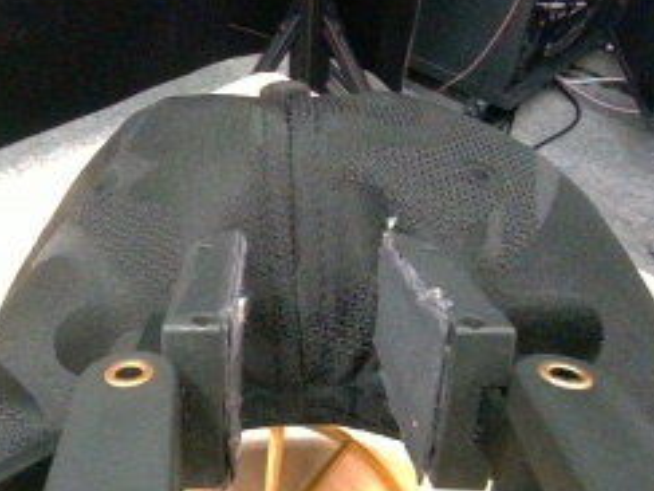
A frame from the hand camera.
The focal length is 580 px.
| closer: the spot at pixel x=62, y=68 or the spot at pixel x=159, y=242 | the spot at pixel x=159, y=242 |
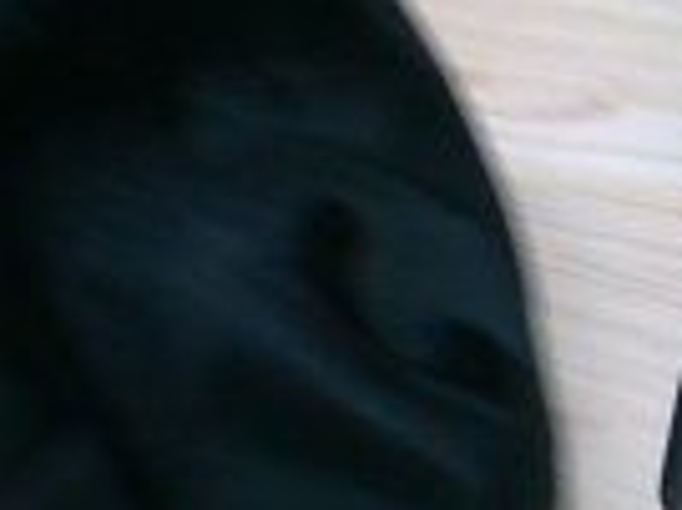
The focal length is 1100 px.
| closer: the spot at pixel x=234, y=290 or the spot at pixel x=558, y=396 | the spot at pixel x=234, y=290 |
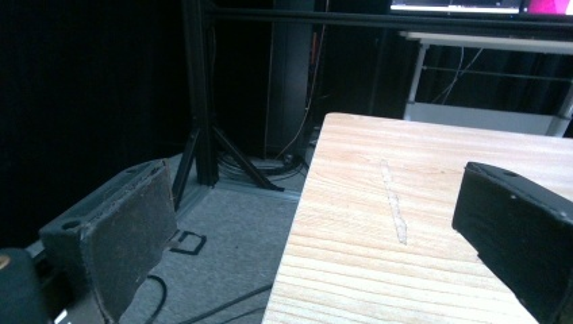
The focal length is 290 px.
| closer: the spot at pixel x=65, y=70 or the spot at pixel x=458, y=81 | the spot at pixel x=65, y=70 |
